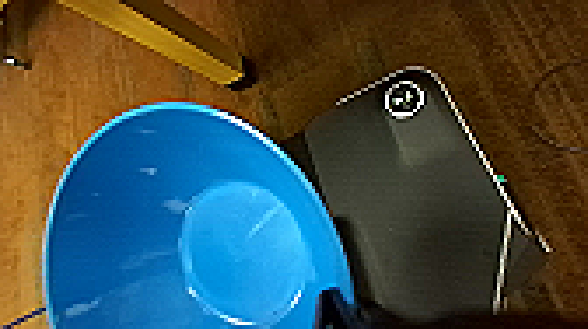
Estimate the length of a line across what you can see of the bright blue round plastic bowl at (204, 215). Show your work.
Physical size ≈ 15.1 cm
Edge pixels: (50, 215), (327, 215)
Size in the image = 327 - 50 = 277 px
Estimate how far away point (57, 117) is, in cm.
152.7
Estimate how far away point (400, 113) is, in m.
0.458
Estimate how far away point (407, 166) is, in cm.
44.7
